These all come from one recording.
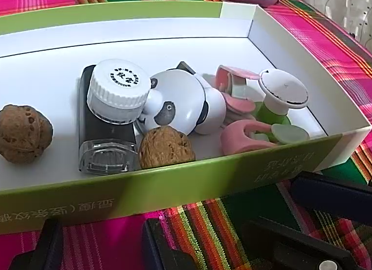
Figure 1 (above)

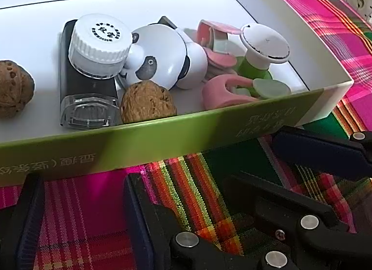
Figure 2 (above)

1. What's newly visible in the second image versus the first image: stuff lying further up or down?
down
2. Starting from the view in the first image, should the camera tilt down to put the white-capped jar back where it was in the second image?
yes
